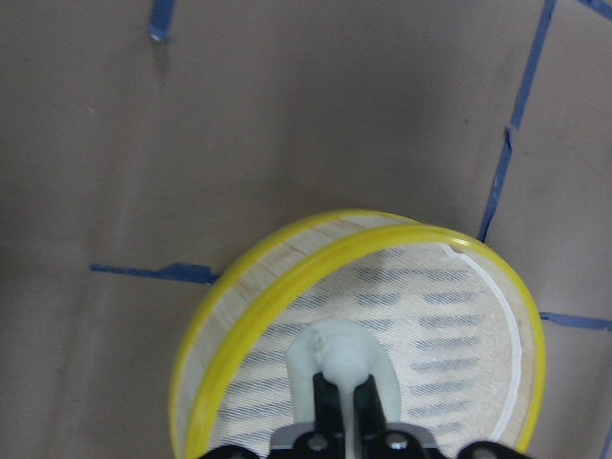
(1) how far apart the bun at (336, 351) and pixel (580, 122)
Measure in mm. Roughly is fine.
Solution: Estimated: 313 mm.
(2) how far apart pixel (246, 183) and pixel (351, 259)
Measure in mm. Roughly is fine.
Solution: Estimated: 80 mm.
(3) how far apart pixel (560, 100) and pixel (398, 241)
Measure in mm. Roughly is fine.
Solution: Estimated: 212 mm.
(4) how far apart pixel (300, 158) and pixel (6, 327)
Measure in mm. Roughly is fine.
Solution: Estimated: 172 mm.
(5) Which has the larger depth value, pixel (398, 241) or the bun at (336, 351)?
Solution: Pixel (398, 241) sits farther back.
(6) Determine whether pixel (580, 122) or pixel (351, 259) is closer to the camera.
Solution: Pixel (351, 259) is the nearer one.
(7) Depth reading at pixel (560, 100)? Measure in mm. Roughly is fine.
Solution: It's roughly 347 mm from the lens.
